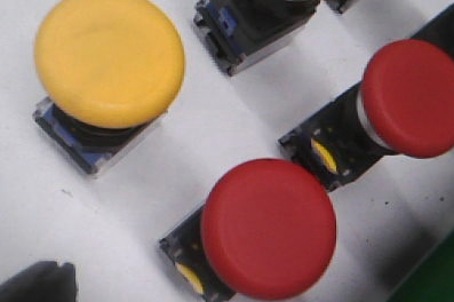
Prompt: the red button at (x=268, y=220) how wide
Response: 3.8 cm

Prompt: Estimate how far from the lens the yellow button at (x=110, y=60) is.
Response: 14.8 cm

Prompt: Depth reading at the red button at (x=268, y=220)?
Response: 15.5 cm

